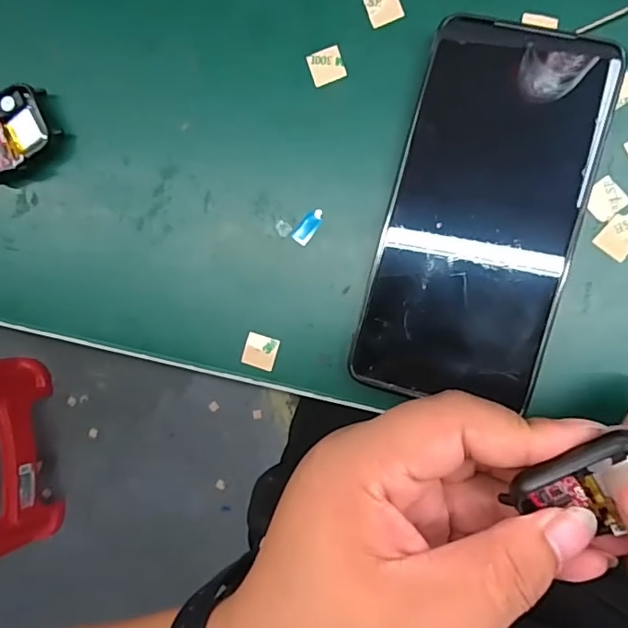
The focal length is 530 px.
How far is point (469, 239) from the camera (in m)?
0.222
